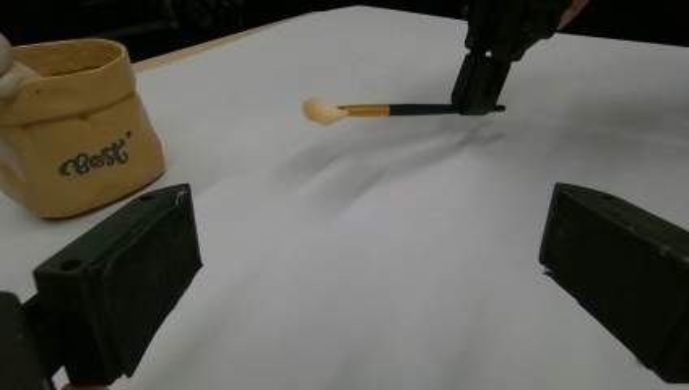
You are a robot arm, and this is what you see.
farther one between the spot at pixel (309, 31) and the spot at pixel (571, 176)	spot at pixel (309, 31)
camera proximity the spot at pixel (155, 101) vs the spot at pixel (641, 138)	spot at pixel (641, 138)
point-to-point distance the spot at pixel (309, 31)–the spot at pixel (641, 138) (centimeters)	41
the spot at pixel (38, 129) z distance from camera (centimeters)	17
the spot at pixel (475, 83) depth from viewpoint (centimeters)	25
